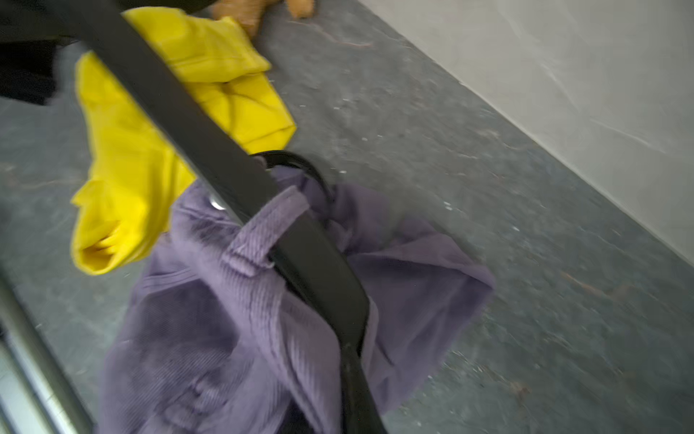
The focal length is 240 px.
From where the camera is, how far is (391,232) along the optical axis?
13.79 inches

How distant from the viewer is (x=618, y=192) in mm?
397

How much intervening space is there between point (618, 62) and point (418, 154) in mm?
266

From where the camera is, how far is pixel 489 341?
1.051 ft

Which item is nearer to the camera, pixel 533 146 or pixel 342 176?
pixel 342 176

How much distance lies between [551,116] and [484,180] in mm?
153

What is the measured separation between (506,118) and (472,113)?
0.065 metres

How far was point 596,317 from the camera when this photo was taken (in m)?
0.342

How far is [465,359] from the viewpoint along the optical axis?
0.312 m

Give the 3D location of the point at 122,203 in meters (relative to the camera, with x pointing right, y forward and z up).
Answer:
(-0.219, 0.252, 0.014)

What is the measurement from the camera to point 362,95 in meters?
0.427

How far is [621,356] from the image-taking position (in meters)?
0.330

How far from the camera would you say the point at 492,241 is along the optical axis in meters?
0.364

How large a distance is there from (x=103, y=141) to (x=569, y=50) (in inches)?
24.20

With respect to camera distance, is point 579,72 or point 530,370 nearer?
point 530,370

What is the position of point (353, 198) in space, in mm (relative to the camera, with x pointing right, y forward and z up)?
(27, 351, 26)

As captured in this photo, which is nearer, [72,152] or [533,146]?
[72,152]
